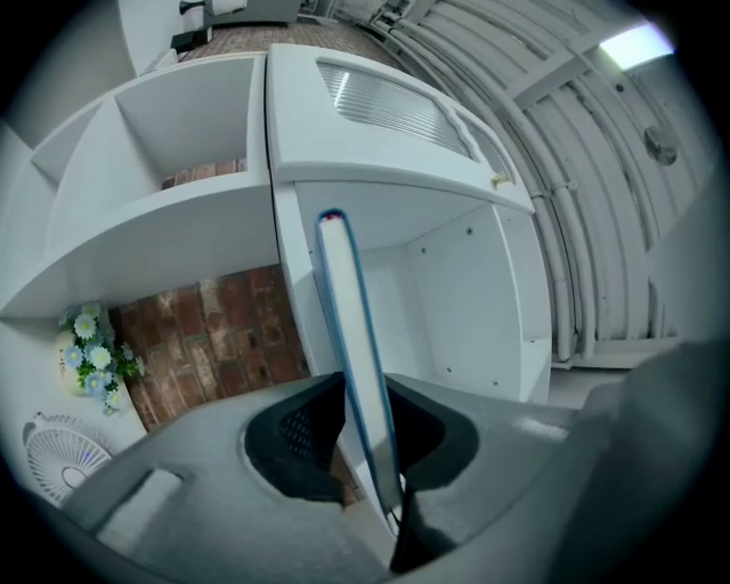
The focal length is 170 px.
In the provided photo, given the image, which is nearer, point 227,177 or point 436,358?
point 227,177

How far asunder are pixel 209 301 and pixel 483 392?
2.109 ft

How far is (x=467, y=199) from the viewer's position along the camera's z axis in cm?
21.0

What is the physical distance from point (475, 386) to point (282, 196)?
48.6 cm

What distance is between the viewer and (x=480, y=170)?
0.662 ft

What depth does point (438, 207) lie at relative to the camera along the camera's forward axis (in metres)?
0.222

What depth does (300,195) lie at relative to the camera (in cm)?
12.4

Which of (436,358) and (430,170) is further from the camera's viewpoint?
(436,358)

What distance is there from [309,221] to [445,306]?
13.44 inches

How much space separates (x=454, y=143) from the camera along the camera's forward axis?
20.4 cm

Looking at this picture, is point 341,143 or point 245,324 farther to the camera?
point 245,324

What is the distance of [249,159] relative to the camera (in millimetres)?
96

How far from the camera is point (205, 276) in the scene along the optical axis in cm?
23.7

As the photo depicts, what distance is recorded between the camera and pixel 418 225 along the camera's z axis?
0.295 m

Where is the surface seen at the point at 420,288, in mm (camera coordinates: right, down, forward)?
(155, -4, 437)

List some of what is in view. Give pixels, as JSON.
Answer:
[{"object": "book", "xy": [348, 331]}]

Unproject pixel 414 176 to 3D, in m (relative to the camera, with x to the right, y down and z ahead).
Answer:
(0.049, -0.104, 0.137)

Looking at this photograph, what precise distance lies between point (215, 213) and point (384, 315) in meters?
0.362
